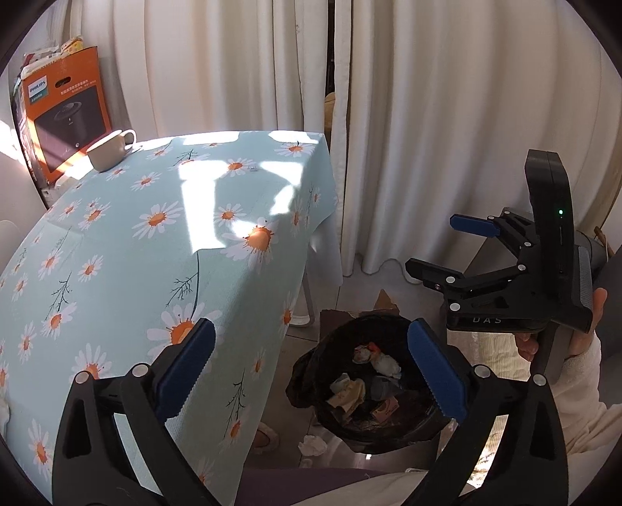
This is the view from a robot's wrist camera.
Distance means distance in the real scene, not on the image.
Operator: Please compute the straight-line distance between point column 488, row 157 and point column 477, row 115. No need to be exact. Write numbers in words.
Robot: One hundred sixty-two millimetres
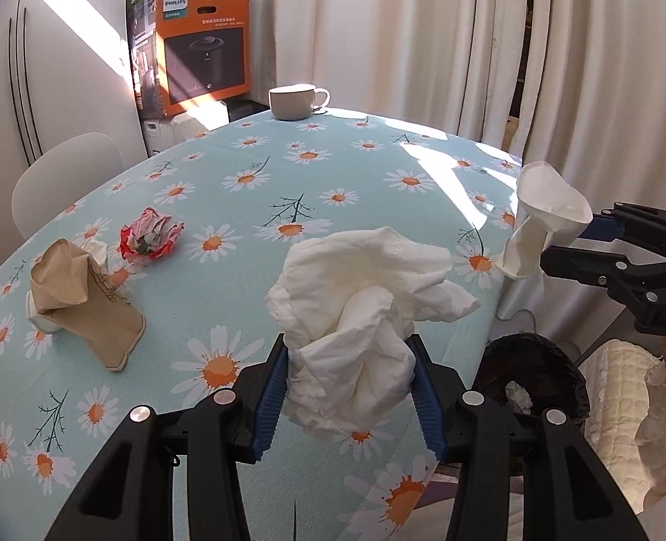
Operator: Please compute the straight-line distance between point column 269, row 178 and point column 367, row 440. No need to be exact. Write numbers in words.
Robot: Three hundred fifteen millimetres
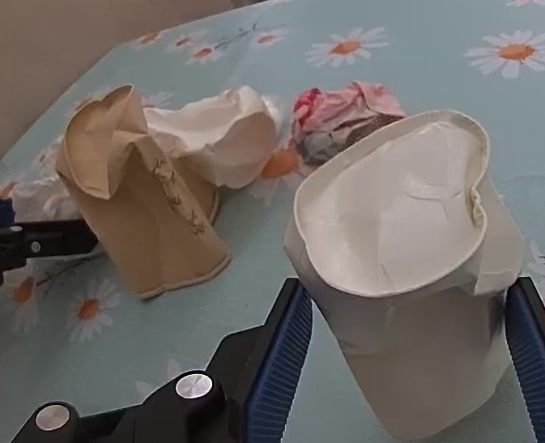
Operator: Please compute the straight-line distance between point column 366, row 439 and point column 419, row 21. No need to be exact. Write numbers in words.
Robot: Three hundred fourteen millimetres
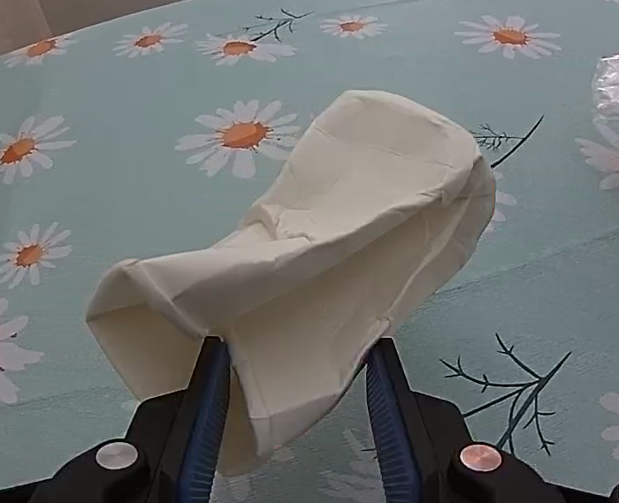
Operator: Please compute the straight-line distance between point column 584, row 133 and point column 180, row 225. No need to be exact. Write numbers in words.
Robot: One hundred ninety-five millimetres
